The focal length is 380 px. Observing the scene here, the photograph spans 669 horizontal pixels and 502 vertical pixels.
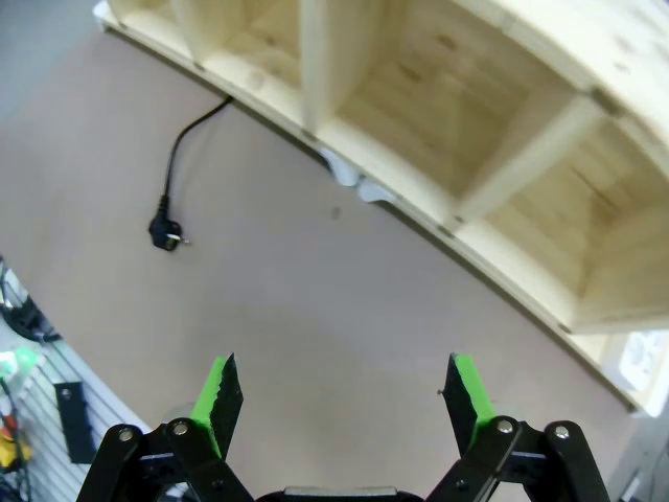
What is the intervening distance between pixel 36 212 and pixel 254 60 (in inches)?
15.43

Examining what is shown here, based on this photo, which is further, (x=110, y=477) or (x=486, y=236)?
(x=486, y=236)

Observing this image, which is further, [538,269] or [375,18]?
[538,269]

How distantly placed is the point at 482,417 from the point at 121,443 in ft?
0.325

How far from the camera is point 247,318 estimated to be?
436mm

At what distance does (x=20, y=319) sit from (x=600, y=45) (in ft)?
2.710

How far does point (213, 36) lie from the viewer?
39.7cm

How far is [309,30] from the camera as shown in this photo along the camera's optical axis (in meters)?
0.258

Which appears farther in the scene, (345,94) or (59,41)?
(59,41)

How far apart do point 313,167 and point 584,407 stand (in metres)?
0.516

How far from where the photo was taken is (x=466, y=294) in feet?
1.510

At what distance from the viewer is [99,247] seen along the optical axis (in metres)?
0.438

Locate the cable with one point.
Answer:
[180, 141]

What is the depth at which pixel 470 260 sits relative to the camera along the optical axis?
1.393 ft

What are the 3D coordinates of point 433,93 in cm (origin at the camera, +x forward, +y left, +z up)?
(43.5, -12.3, 20.8)

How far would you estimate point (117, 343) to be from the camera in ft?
1.365

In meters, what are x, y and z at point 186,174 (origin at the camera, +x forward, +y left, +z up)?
(0.466, 0.196, 0.113)

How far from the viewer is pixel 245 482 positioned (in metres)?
0.396
